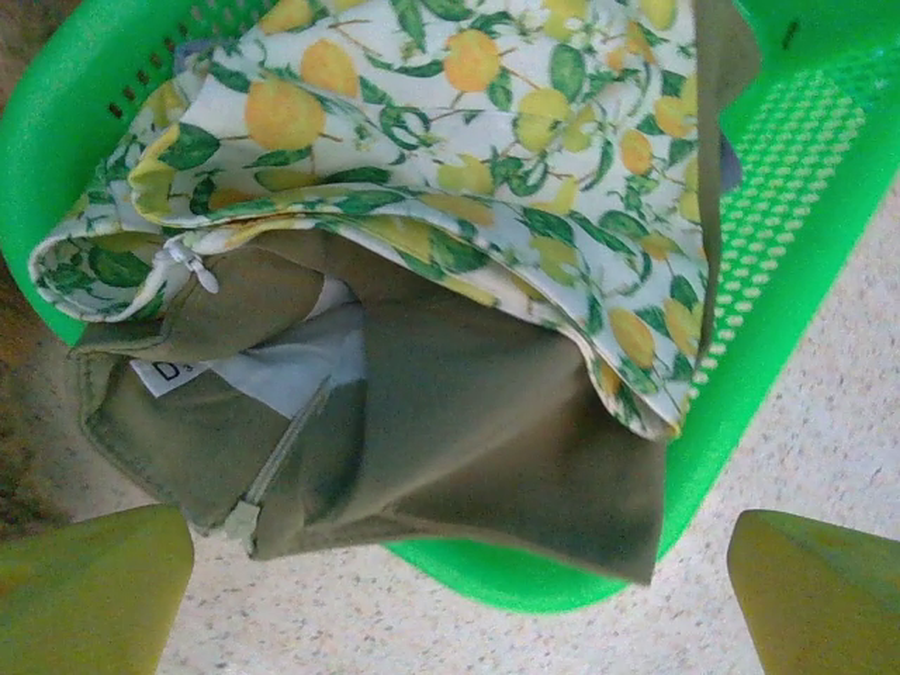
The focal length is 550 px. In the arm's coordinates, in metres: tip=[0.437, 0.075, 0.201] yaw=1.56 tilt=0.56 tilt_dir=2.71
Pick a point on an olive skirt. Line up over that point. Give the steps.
Olive skirt: at (450, 450)
Where the gripper would land: (409, 474)
Offset right in the picture ≈ 0.011 m
Offset up in the picture ≈ 0.005 m
Picture right, in the arm's axes = (cos(yaw), sin(yaw)) = (cos(1.56), sin(1.56)) = (0.011, 1.000)
Picture up, in the arm's axes = (-sin(yaw), cos(yaw)) = (-1.000, 0.011)
Move = offset right × picture right + offset up × picture up = 0.011 × (0.011, 1.000) + 0.005 × (-1.000, 0.011) = (-0.005, 0.011) m
Goal = tip + move = (0.437, 0.075) + (-0.005, 0.011) = (0.432, 0.086) m
Length of the move = √((-0.005)² + 0.011²) = 0.012 m
Lined up already (within 0.02 m)? 0.012 < 0.02, so yes
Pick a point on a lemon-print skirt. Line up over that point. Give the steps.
Lemon-print skirt: at (464, 127)
Where the gripper would land: (409, 474)
Offset right in the picture ≈ 0.028 m
Offset up in the picture ≈ 0.116 m
Picture right, in the arm's axes = (cos(yaw), sin(yaw)) = (cos(1.56), sin(1.56)) = (0.011, 1.000)
Picture up, in the arm's axes = (-sin(yaw), cos(yaw)) = (-1.000, 0.011)
Move = offset right × picture right + offset up × picture up = 0.028 × (0.011, 1.000) + 0.116 × (-1.000, 0.011) = (-0.116, 0.029) m
Goal = tip + move = (0.437, 0.075) + (-0.116, 0.029) = (0.321, 0.104) m
Length of the move = √((-0.116)² + 0.029²) = 0.120 m
Lined up already (within 0.02 m)? 0.120 ≥ 0.02, so no
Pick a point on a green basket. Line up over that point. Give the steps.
Green basket: at (802, 156)
Where the gripper would land: (409, 474)
Offset right in the picture ≈ 0.194 m
Offset up in the picture ≈ 0.124 m
Picture right, in the arm's axes = (cos(yaw), sin(yaw)) = (cos(1.56), sin(1.56)) = (0.011, 1.000)
Picture up, in the arm's axes = (-sin(yaw), cos(yaw)) = (-1.000, 0.011)
Move = offset right × picture right + offset up × picture up = 0.194 × (0.011, 1.000) + 0.124 × (-1.000, 0.011) = (-0.122, 0.195) m
Goal = tip + move = (0.437, 0.075) + (-0.122, 0.195) = (0.315, 0.270) m
Length of the move = √((-0.122)² + 0.195²) = 0.230 m
Lined up already (within 0.02 m)? 0.230 ≥ 0.02, so no
